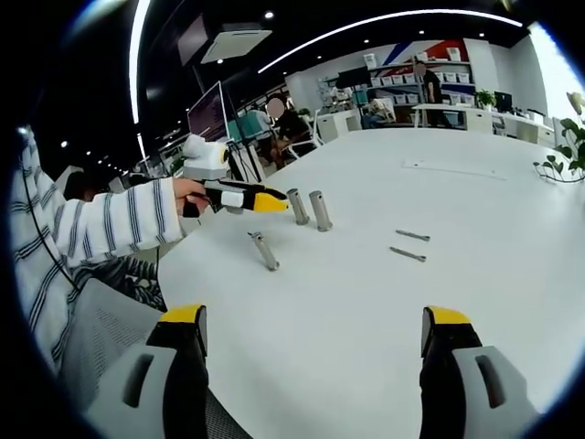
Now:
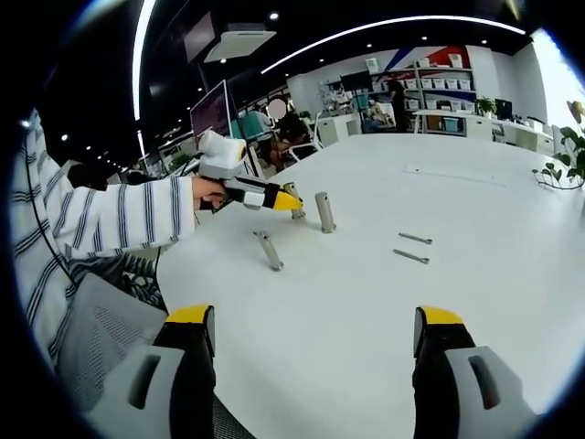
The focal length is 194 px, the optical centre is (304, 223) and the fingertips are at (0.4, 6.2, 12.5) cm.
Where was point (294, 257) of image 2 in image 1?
[290, 257]
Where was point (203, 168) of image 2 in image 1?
[186, 171]
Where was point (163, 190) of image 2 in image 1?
[145, 194]
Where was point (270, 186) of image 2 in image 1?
[253, 186]
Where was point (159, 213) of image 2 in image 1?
[143, 215]
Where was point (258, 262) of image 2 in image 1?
[254, 263]
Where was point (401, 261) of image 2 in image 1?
[398, 259]
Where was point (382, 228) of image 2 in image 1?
[379, 225]
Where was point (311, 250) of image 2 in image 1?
[307, 249]
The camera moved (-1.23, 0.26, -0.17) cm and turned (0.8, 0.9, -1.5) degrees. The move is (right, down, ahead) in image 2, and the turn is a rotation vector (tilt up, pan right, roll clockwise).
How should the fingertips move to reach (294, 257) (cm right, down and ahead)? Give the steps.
In image 1: (290, 257)
Lens distortion: small
Without the rotation = (290, 257) rotated by (-0.8, -0.9, 1.5) degrees = (286, 259)
Shift in x = 286 − 294 = -8 px, too small to triangulate
Depth by eye ≈ 29.1 cm
Right of the camera = (x − centre x) × depth / focal length = (294 − 304) × 29.1 / 194 = -1.5 cm
Down from the camera = (y − centre y) × depth / focal length = (257 − 223) × 29.1 / 194 = 5.1 cm
From the fingertips = (right, down, depth) − fingertips = (-1.5, 5.1, 29.1) − (0.4, 6.2, 12.5) = (-1.9, -1.1, 16.6) cm
Between the fingers? no
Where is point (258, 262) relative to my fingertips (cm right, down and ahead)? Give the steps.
In image 1: (254, 263)
Lens distortion: small
Without the rotation = (254, 263) rotated by (-0.8, -0.9, 1.5) degrees = (250, 265)
Shift in x = 250 − 258 = -8 px, too small to triangulate
Depth by eye ≈ 30.2 cm
Right of the camera ≈ -7.4 cm
Down from the camera ≈ 6.3 cm
From the fingertips = (right, down, depth) − fingertips = (-7.4, 6.3, 30.2) − (0.4, 6.2, 12.5) = (-7.8, 0.1, 17.7) cm
Between the fingers? no
